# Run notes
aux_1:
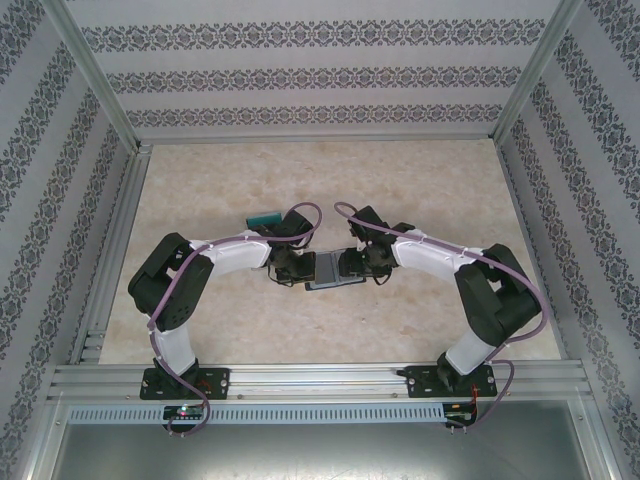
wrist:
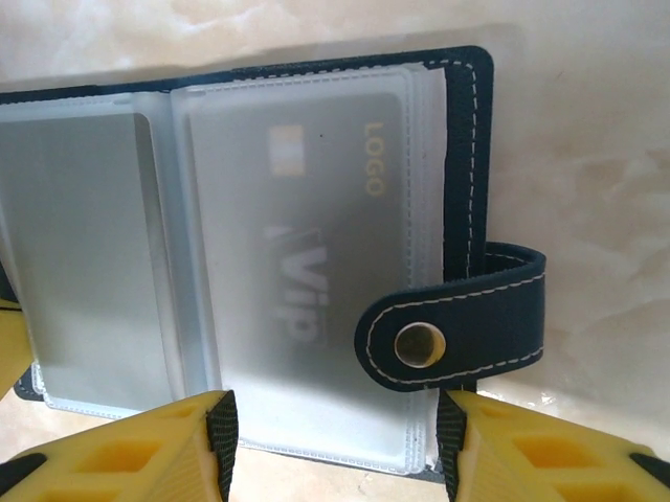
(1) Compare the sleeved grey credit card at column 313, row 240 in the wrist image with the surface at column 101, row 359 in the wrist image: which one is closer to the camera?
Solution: the sleeved grey credit card at column 313, row 240 in the wrist image
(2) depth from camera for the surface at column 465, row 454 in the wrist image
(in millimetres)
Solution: 76 millimeters
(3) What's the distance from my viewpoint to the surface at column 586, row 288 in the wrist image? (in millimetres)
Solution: 95 millimeters
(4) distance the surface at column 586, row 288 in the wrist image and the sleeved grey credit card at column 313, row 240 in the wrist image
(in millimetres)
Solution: 65 millimeters
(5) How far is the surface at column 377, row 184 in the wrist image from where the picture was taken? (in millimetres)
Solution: 90 millimeters
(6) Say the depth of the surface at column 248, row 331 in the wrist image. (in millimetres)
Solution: 108 millimeters
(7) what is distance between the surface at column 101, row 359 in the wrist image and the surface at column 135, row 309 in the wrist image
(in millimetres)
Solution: 23 millimeters
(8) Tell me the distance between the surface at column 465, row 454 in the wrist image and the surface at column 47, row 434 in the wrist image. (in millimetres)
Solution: 163 millimeters
